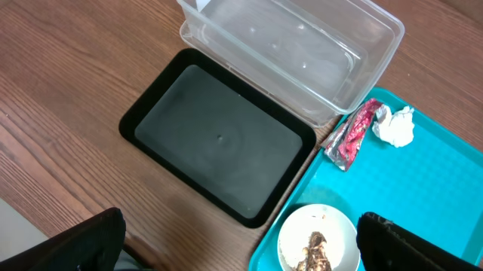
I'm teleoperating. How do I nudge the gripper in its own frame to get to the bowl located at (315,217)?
right 116 mm / down 213 mm / forward 218 mm

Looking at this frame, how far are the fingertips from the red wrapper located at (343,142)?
~350 mm

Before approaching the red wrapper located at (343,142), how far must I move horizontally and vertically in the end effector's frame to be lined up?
right 166 mm / down 115 mm

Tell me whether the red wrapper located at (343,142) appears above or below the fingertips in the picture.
above

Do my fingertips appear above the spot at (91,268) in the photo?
yes

